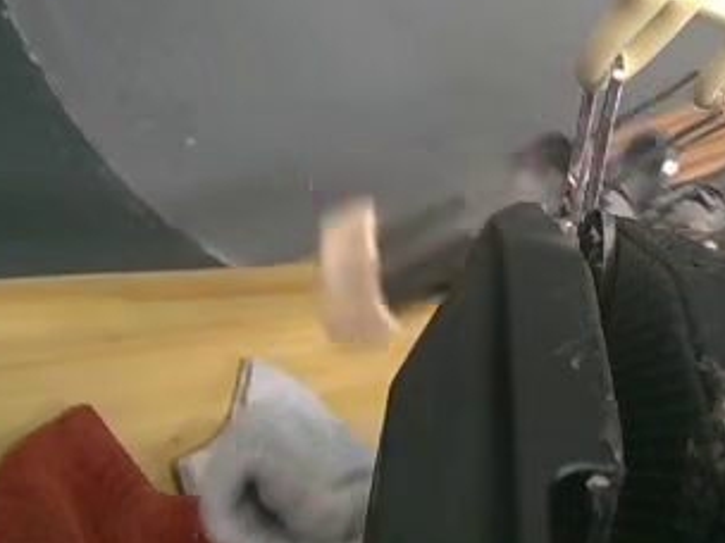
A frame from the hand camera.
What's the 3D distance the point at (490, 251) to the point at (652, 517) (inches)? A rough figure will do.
1 in
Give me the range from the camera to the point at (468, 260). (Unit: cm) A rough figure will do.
8 cm
